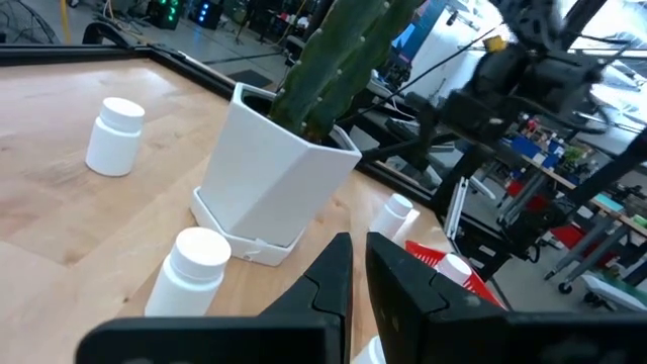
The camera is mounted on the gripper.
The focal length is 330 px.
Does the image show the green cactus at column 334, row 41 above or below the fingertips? above
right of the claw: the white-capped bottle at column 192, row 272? no
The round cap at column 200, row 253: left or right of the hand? left
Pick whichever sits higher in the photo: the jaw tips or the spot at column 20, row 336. the jaw tips
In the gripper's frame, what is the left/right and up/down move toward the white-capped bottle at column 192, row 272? 9.4cm left; 6.5cm down
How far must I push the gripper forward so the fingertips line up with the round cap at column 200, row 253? 8.2cm
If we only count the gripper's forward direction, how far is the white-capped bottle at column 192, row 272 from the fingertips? 7.6cm
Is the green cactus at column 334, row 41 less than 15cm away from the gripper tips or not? no
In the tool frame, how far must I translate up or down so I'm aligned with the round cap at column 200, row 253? 5.5cm down
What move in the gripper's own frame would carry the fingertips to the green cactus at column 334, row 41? 0.4cm left; 7.5cm up; 20.0cm forward
